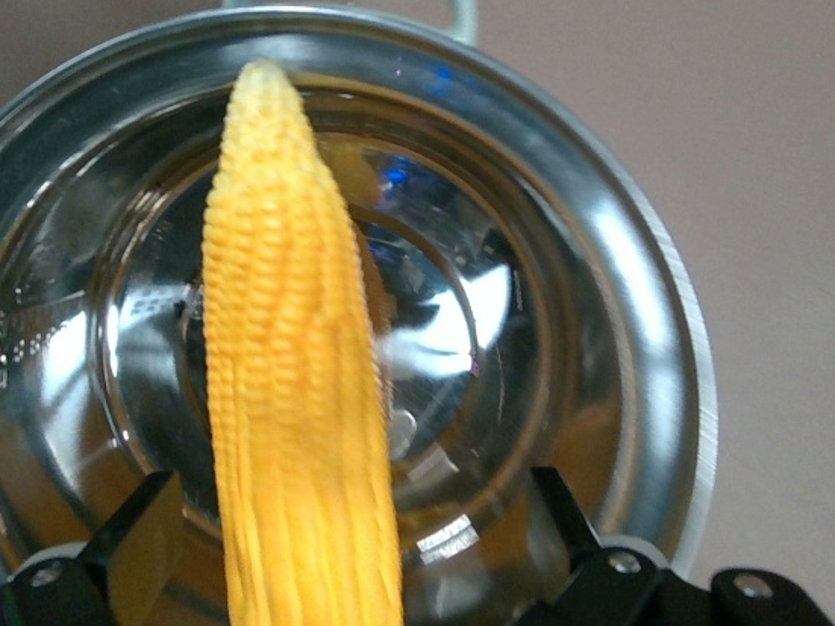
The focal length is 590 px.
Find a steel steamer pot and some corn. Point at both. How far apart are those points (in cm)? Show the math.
Steel steamer pot: pixel (544, 341), depth ≈ 23.8 cm
Corn: pixel (294, 390), depth ≈ 15.1 cm
Offset across the image ≈ 8.7 cm
Depth offset = 23.8 − 15.1 = 8.7 cm
Straight-line distance = √(offset across the image² + depth offset²) = √(8.7² + 8.7²) = 12.3 cm
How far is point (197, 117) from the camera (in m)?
0.184
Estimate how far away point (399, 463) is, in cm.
27.7
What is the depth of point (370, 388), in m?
0.160
